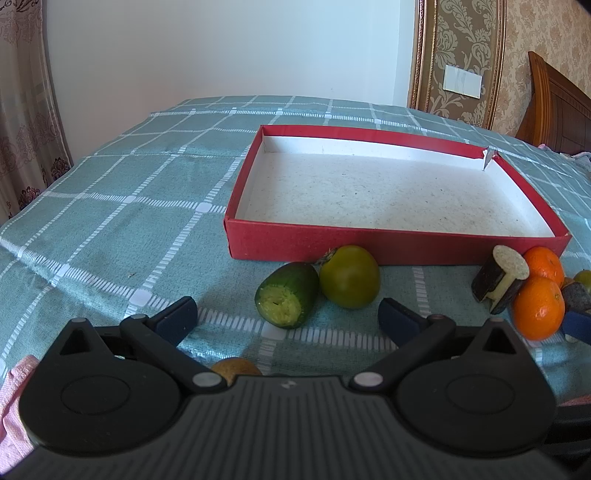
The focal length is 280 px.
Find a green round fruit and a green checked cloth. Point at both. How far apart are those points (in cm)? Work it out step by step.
Green round fruit: pixel (349, 277), depth ≈ 14.1 cm
Green checked cloth: pixel (129, 207), depth ≈ 23.6 cm
Offset across the image ≈ 19.3 cm
Depth offset = 23.6 − 14.1 = 9.5 cm
Straight-line distance = √(offset across the image² + depth offset²) = √(19.3² + 9.5²) = 21.5 cm
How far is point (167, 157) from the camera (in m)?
0.319
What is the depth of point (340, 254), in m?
0.147
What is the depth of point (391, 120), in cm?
46.9
